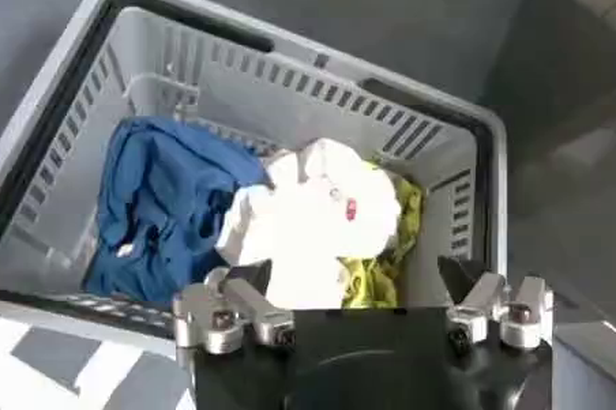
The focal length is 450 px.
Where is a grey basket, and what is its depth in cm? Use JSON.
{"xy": [158, 53], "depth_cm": 48.9}
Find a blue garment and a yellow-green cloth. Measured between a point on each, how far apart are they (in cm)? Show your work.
Blue garment: pixel (177, 170), depth ≈ 47.4 cm
Yellow-green cloth: pixel (371, 292), depth ≈ 52.3 cm
Offset in the image plane ≈ 25.1 cm
Depth offset = 52.3 - 47.4 = 4.9 cm
Total distance = √(offset in the image plane² + depth offset²) = √(25.1² + 4.9²) = 25.6 cm
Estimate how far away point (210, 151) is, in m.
0.504
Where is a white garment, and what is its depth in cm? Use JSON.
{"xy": [304, 222], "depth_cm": 50.6}
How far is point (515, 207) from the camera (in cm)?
52.4
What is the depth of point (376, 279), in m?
0.528
